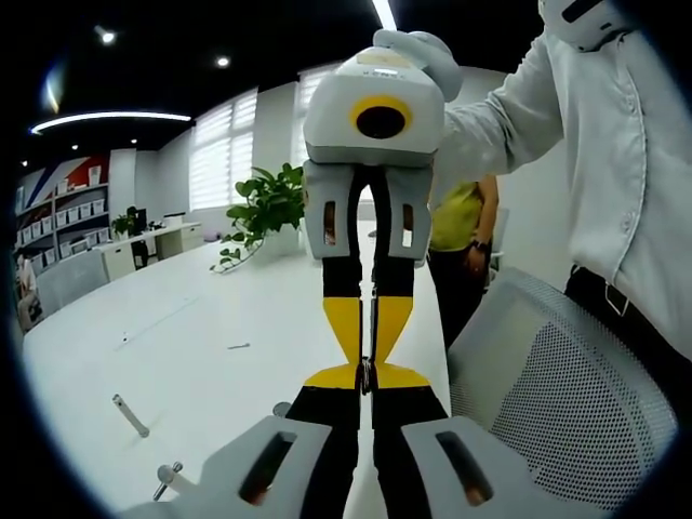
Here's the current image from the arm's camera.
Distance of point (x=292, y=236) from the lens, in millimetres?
820 millimetres.
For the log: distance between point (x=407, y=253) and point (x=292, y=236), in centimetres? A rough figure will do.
75 centimetres.
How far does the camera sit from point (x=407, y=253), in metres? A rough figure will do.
0.13 metres.
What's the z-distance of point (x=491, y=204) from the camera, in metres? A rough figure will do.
0.86 metres.
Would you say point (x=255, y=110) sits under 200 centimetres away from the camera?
No.
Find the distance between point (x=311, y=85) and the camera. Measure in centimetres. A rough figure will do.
215 centimetres.
